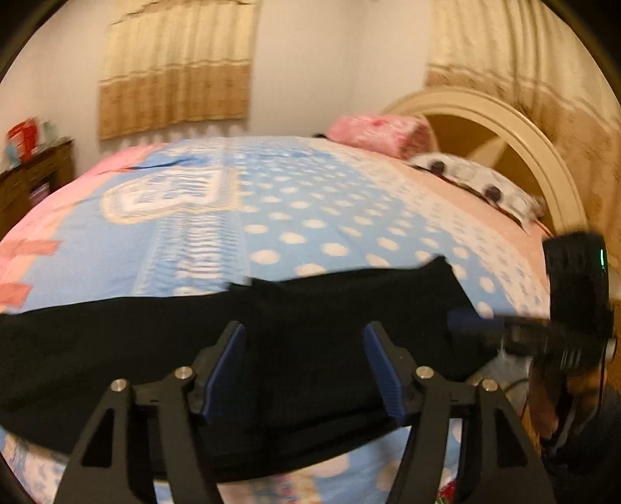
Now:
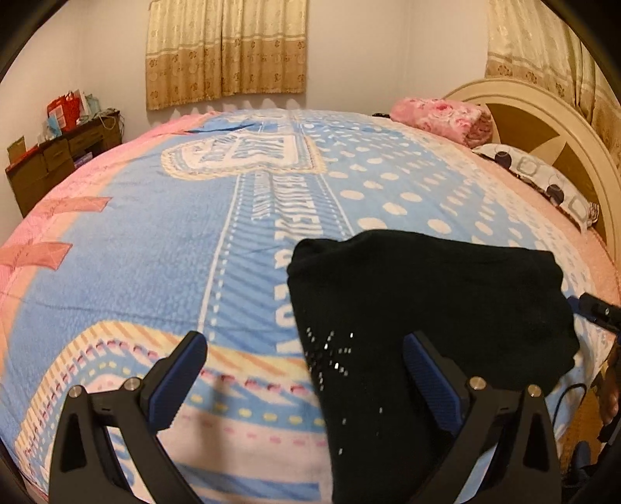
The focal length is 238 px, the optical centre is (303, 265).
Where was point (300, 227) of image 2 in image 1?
[201, 265]
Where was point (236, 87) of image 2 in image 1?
[182, 115]
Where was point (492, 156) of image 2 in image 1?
[426, 166]
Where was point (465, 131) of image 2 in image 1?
[400, 144]
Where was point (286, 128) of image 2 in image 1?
[217, 162]
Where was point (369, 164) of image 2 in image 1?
[284, 194]
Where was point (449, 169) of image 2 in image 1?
[370, 187]
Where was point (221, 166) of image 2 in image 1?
[150, 208]
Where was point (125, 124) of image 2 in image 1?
[78, 153]
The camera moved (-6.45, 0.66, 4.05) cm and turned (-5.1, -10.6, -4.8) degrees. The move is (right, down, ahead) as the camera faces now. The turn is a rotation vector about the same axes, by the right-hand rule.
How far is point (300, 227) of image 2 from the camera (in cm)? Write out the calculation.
Match in image 1: (201, 265)
Lens distortion: too large to triangulate
Depth by eye ≈ 23.1 cm
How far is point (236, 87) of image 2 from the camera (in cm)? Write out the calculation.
Match in image 1: (182, 115)
Lens distortion: too large to triangulate
Depth by eye ≈ 156.8 cm
